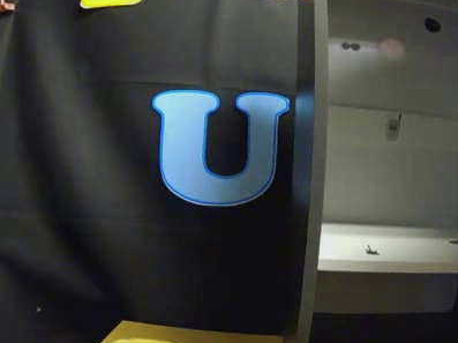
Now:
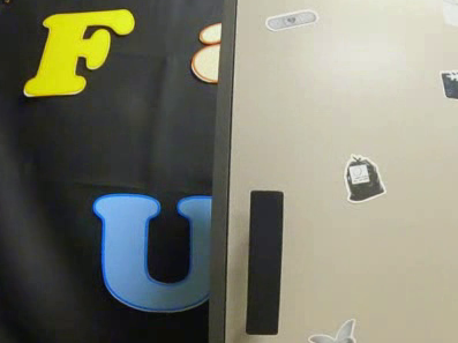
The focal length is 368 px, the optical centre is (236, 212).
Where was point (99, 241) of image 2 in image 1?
[158, 136]
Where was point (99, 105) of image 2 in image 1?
[157, 14]
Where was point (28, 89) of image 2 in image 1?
[84, 2]
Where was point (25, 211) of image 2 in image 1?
[82, 113]
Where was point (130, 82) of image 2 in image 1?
out of view
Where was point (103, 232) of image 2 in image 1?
[161, 126]
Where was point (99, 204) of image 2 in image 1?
[158, 100]
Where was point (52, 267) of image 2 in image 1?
[108, 166]
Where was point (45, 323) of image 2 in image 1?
[98, 224]
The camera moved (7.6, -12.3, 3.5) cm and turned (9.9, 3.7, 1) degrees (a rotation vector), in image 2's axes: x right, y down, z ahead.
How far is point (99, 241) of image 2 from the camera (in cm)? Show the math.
In image 1: (158, 136)
Lens distortion: too large to triangulate
Depth ≈ 80.1 cm
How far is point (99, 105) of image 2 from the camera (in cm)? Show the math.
In image 1: (157, 14)
Lens distortion: too large to triangulate
Depth ≈ 83.0 cm
